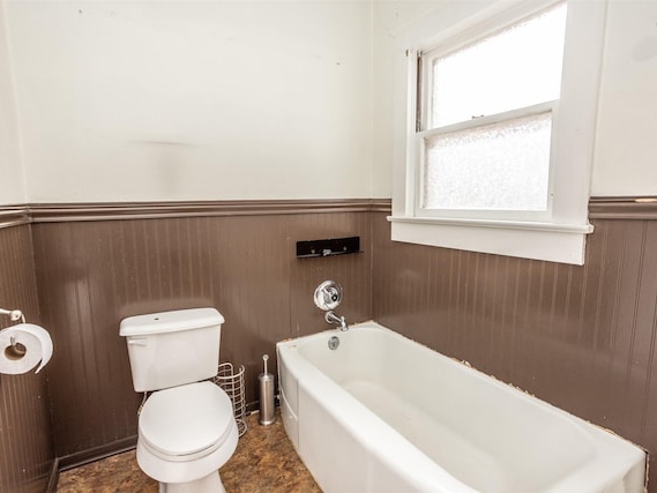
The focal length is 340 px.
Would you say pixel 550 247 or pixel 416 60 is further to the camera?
pixel 416 60

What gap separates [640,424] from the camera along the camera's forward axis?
3.89ft

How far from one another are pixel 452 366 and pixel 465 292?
386mm

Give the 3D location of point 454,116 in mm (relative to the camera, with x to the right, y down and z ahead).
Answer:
(657, -684, 1822)

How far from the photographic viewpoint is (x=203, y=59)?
1695mm

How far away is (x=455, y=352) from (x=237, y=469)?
4.01ft

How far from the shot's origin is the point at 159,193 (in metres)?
1.67

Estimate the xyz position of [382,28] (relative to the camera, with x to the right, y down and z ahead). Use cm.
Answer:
(32, -130, 206)

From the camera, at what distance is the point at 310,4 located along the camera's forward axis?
1.93 m

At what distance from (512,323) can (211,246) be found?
149cm

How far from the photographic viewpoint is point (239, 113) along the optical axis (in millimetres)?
1810

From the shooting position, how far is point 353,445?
4.11ft

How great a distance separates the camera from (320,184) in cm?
210

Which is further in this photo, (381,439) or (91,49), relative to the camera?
(91,49)

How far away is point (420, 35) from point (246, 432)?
2320 millimetres

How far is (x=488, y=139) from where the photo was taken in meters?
1.65

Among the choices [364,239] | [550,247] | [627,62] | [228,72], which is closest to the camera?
[627,62]

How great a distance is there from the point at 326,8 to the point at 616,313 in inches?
80.3

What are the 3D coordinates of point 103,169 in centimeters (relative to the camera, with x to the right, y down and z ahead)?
(-103, -35, 154)

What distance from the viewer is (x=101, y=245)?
1.57m

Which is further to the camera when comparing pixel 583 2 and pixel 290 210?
pixel 290 210

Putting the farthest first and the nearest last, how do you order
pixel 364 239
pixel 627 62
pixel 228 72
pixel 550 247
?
1. pixel 364 239
2. pixel 228 72
3. pixel 550 247
4. pixel 627 62

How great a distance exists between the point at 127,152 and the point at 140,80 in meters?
0.34
